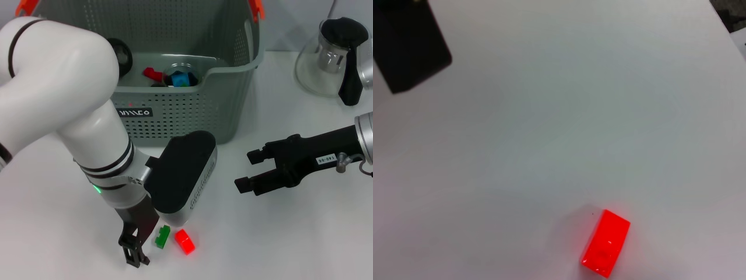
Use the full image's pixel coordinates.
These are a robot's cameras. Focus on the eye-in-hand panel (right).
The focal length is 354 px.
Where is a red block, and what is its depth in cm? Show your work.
Location: (606, 241)
Endpoints: (591, 236), (620, 250)
Span in pixels = √((620 - 591)² + (250 - 236)²) = 32 px
Actual span ≈ 1.6 cm
Depth = focal length · actual span / span in pixels = 354 · 1.6 / 32 = 17.7 cm
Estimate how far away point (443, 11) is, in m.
0.227
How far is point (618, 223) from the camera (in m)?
0.189
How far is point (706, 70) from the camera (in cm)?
21.7
